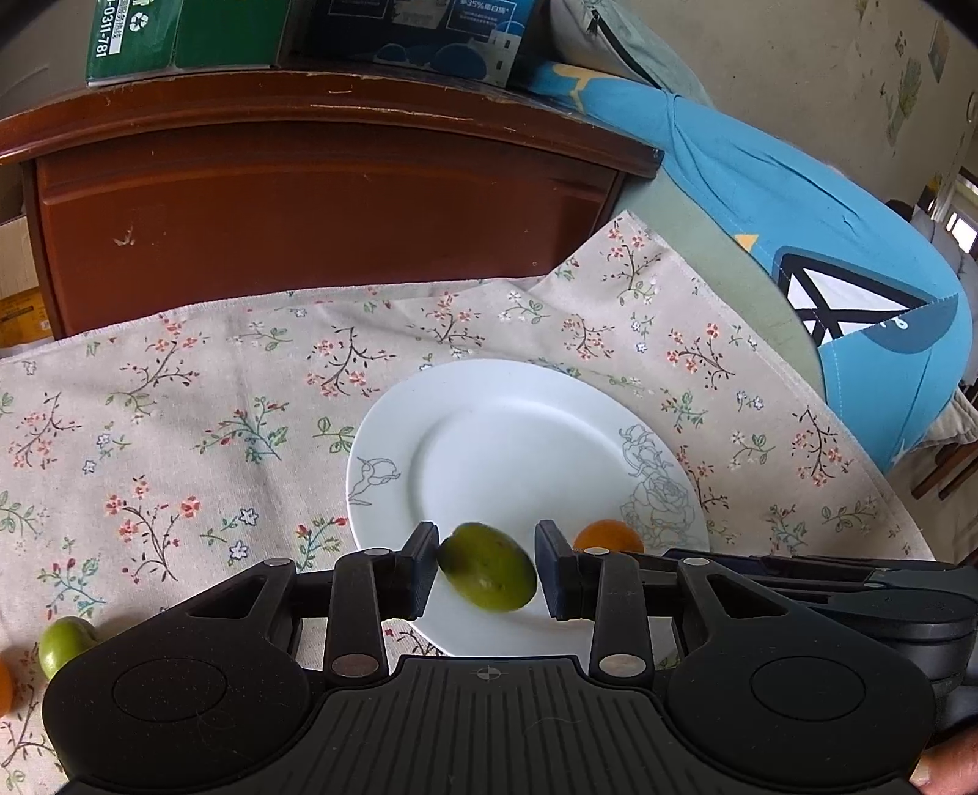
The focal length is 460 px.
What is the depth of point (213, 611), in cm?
7.1
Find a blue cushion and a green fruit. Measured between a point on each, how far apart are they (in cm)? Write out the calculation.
Blue cushion: at (826, 245), depth ≈ 22.9 cm
Green fruit: at (488, 575), depth ≈ 13.6 cm
Difference across the image ≈ 28.1 cm
Depth difference = 22.9 - 13.6 = 9.3 cm
Total distance = √(difference across the image² + depth difference²) = √(28.1² + 9.3²) = 29.6 cm
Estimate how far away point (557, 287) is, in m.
0.394
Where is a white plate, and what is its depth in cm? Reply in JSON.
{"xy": [489, 428], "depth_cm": 26.6}
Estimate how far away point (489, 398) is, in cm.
28.0
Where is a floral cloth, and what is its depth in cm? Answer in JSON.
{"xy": [184, 441], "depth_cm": 19.9}
